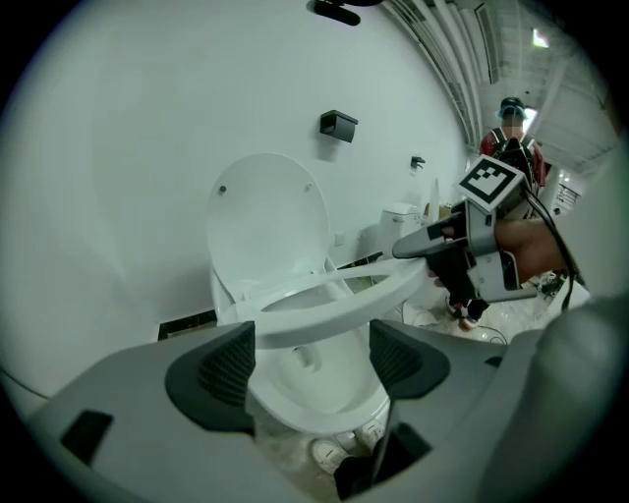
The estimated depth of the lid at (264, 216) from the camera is 0.396 meters.
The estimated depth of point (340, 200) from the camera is 0.923 meters.
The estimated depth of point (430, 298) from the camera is 0.861 meters.
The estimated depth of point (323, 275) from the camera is 0.518 meters.
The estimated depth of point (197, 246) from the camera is 0.572 meters.
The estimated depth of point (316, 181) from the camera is 0.773 meters.
